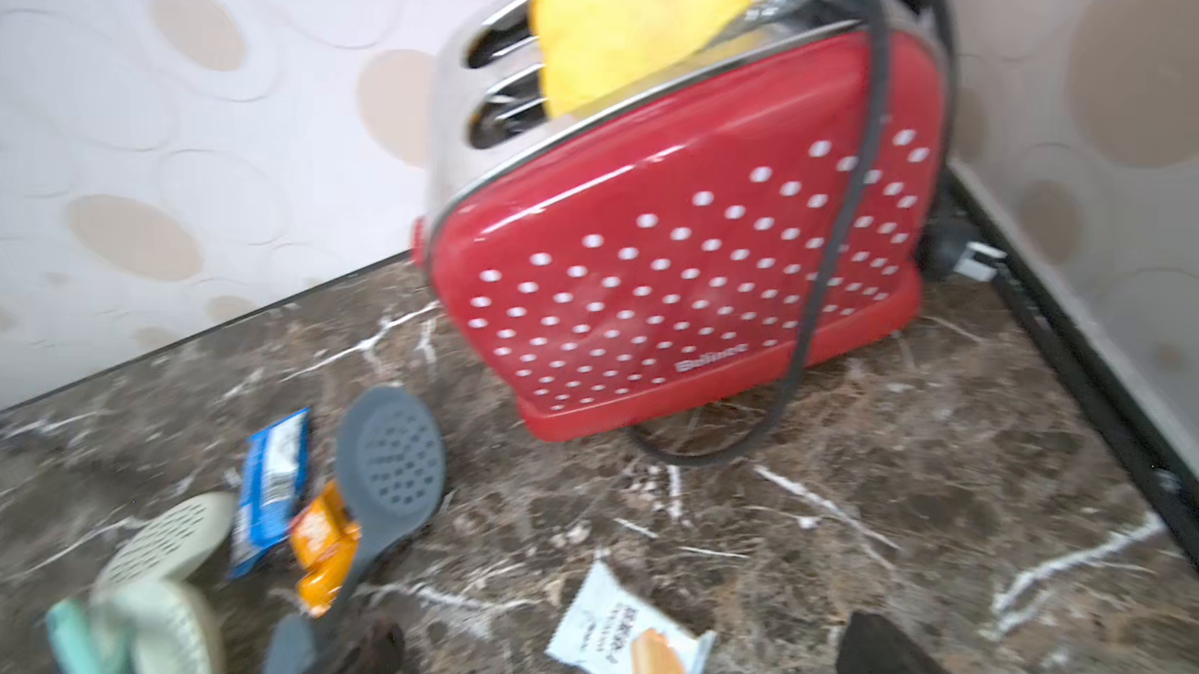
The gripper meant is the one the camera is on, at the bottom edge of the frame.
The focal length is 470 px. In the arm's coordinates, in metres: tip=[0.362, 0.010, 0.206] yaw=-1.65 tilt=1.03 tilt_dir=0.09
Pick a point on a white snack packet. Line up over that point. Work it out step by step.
White snack packet: pixel (618, 639)
Spot straight below the gripper: (720, 662)
Error right in the picture ~ -0.055 m
Error up in the picture ~ 0.011 m
Picture right, in the arm's axes = (cos(yaw), sin(yaw)) = (cos(-1.65), sin(-1.65)) = (-0.079, -0.997)
Picture up, in the arm's axes = (-sin(yaw), cos(yaw)) = (0.997, -0.079)
Move = error right * picture right + error up * picture up = -0.055 * (-0.079, -0.997) + 0.011 * (0.997, -0.079) = (0.015, 0.054) m
Target = tip + move = (0.362, 0.010) + (0.015, 0.054) = (0.377, 0.064) m
Length of the move = sqrt(0.015**2 + 0.054**2) = 0.056 m
Lined up before moving (within 0.02 m)? 0.056 >= 0.02, so no
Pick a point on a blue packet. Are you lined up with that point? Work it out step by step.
Blue packet: pixel (279, 445)
Spot straight below the gripper: (720, 662)
Error right in the picture ~ -0.358 m
Error up in the picture ~ 0.149 m
Picture right, in the arm's axes = (cos(yaw), sin(yaw)) = (cos(-1.65), sin(-1.65)) = (-0.079, -0.997)
Picture up, in the arm's axes = (-sin(yaw), cos(yaw)) = (0.997, -0.079)
Move = error right * picture right + error up * picture up = -0.358 * (-0.079, -0.997) + 0.149 * (0.997, -0.079) = (0.177, 0.345) m
Target = tip + move = (0.362, 0.010) + (0.177, 0.345) = (0.539, 0.355) m
Length of the move = sqrt(0.177**2 + 0.345**2) = 0.388 m
Lined up (within 0.02 m)? 0.388 >= 0.02, so no
